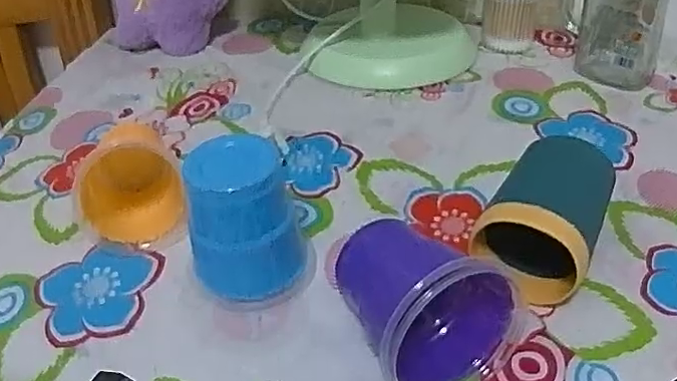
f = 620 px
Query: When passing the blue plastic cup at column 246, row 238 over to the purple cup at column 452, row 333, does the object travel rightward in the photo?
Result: yes
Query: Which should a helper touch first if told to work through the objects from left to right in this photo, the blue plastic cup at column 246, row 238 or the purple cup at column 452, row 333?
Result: the blue plastic cup
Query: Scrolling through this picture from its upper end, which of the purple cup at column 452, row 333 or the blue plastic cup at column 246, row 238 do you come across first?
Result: the blue plastic cup
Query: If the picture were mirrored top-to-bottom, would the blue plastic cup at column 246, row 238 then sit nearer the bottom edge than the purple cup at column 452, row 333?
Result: yes
